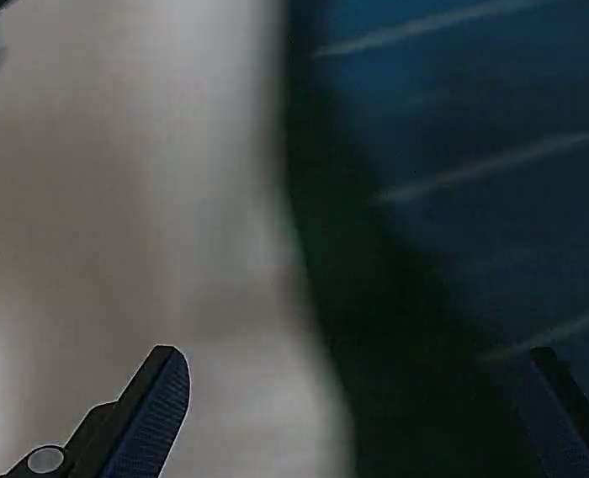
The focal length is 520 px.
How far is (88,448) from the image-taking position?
8.1 centimetres

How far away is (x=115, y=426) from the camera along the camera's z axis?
0.291ft

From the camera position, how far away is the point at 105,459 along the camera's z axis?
0.079 meters

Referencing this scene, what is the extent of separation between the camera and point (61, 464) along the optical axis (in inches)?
2.98
